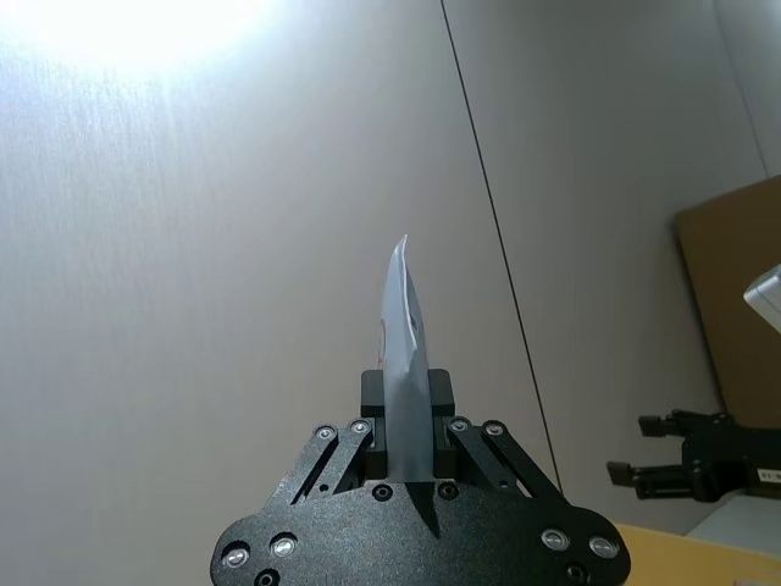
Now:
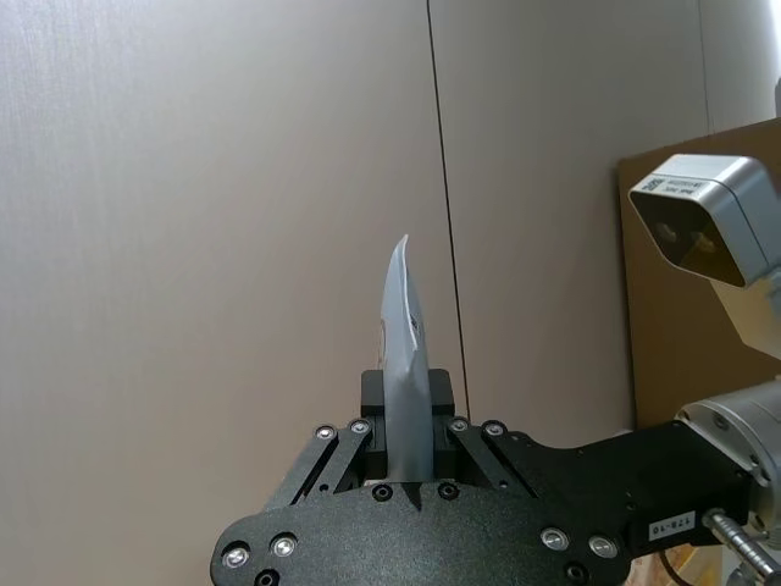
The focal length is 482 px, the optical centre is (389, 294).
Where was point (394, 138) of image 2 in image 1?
[454, 227]
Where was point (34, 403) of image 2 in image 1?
[161, 519]
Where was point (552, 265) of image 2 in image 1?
[624, 325]
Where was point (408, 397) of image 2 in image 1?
moved
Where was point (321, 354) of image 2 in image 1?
hidden
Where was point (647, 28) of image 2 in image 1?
[681, 81]
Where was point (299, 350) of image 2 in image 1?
hidden
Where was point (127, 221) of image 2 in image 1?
[228, 341]
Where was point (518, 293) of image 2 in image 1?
[593, 358]
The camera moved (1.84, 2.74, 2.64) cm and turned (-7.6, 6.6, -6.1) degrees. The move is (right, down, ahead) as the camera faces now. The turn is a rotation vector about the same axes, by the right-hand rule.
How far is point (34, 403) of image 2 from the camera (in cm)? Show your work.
Same point in image 1: (161, 519)
Lens distortion: small
Without the rotation = (161, 519) rotated by (7.6, -6.6, 6.1) degrees = (82, 429)
Parallax in x = 82 - 34 = 48 px
Pixels from centre = 82 - 389 = -307 px
Depth = (focal length * move right - pixels from centre * move ahead) / parallax = (482 * 1.84 - (-307) * 2.64) / 48 = (886.88 - (-810.48)) / 48 = 1697.36 / 48 = 35.4 cm
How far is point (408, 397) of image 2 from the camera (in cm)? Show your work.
Same point in image 1: it moved, so can't triangulate
Depth ≈ 15.7 cm
